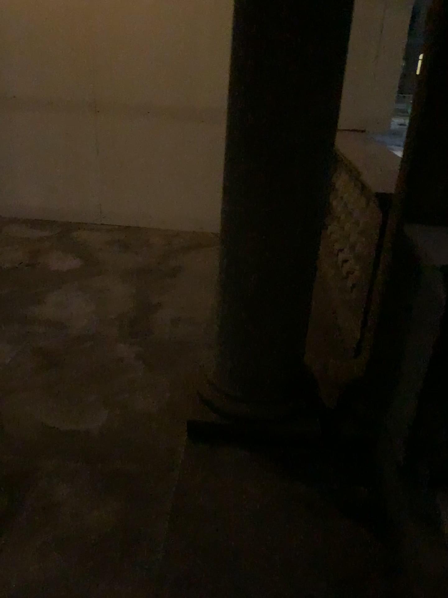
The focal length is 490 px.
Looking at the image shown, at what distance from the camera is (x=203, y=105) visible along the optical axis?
4.34 m

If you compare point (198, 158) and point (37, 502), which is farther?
point (198, 158)

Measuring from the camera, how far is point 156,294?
3475mm

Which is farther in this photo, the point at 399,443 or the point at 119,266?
the point at 119,266

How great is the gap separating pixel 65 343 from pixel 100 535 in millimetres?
1341

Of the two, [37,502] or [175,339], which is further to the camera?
[175,339]

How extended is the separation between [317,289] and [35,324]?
1805 mm

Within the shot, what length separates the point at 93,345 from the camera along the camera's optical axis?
280 cm

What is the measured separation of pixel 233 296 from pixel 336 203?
2189 mm

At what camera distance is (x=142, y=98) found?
14.4 feet

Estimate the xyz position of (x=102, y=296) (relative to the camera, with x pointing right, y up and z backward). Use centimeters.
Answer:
(-83, -3, -341)

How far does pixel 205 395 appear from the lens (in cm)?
220

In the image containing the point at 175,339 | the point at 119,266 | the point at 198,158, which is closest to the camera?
the point at 175,339

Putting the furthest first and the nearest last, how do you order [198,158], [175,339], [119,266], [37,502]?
[198,158] > [119,266] > [175,339] > [37,502]

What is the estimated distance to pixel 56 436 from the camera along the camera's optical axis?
2104 mm

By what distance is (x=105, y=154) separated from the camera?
461 cm

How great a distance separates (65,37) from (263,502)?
4101 mm

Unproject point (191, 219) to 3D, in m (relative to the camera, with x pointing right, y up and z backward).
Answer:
(-0.31, 0.70, -4.78)

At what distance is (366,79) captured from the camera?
162 inches

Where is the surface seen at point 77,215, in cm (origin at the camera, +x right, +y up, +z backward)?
(-144, 77, -489)

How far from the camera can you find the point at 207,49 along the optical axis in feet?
13.6

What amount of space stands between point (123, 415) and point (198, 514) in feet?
2.12

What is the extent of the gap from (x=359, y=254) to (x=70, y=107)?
2912 millimetres
